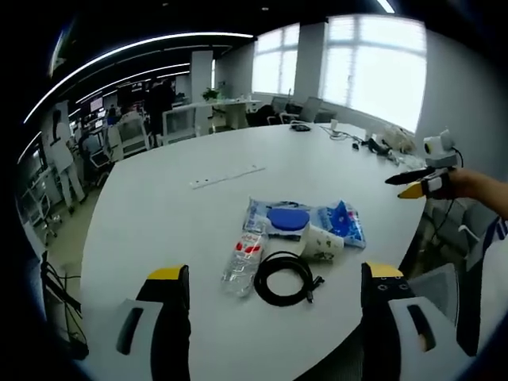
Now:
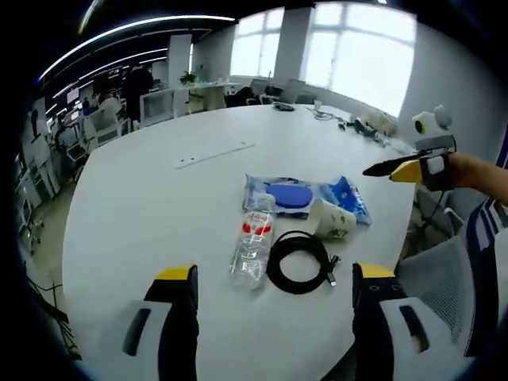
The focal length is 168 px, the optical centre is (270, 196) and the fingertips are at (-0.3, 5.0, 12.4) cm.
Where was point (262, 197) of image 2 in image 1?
[259, 220]
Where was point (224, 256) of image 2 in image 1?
[218, 267]
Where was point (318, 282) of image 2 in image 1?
[299, 298]
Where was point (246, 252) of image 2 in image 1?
[236, 266]
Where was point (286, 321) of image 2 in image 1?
[265, 328]
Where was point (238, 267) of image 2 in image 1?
[229, 278]
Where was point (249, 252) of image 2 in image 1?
[238, 266]
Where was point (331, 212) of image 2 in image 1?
[317, 237]
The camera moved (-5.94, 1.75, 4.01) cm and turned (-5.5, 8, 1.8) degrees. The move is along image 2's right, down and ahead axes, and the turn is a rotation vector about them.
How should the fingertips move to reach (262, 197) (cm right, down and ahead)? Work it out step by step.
Same point in image 1: (259, 220)
Lens distortion: small
Corrected for the turn = (259, 220) rotated by (5.5, -8, -1.8) degrees = (236, 205)
Parallax in x = 236 − 262 = -26 px
Pixels from centre = 236 − 270 = -34 px
Depth = (focal length × move right − pixels from centre × move ahead) ÷ parallax = (168 × (-5.94) − (-34) × 4.01) ÷ (-26) = (-997.92 − (-136.34)) ÷ (-26) = -861.58 ÷ (-26) = 33.1 cm
Right of the camera = (x − centre x) × depth ÷ focal length = (262 − 270) × 33.1 ÷ 168 = -1.6 cm
Down from the camera = (y − centre y) × depth ÷ focal length = (197 − 196) × 33.1 ÷ 168 = 0.2 cm
From the fingertips = (right, down, depth) − fingertips = (-1.6, 0.2, 33.1) − (-0.3, 5.0, 12.4) = (-1.3, -4.8, 20.7) cm
Would closing now pinch that exact spot? no
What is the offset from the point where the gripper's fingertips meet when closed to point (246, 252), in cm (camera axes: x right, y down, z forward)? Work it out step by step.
Same point in image 1: (236, 266)
Lens distortion: small
Corrected for the turn = (236, 266) rotated by (5.5, -8, -1.8) degrees = (214, 251)
Parallax in x = 214 − 246 = -32 px
Pixels from centre = 214 − 270 = -56 px
Depth = (focal length × move right − pixels from centre × move ahead) ÷ parallax = (168 × (-5.94) − (-56) × 4.01) ÷ (-32) = (-997.92 − (-224.56)) ÷ (-32) = -773.36 ÷ (-32) = 24.2 cm
Right of the camera ≈ -3.6 cm
Down from the camera ≈ 8.5 cm
From the fingertips = (right, down, depth) − fingertips = (-3.6, 8.5, 24.2) − (-0.3, 5.0, 12.4) = (-3.3, 3.5, 11.8) cm
Would closing now pinch that exact spot? no
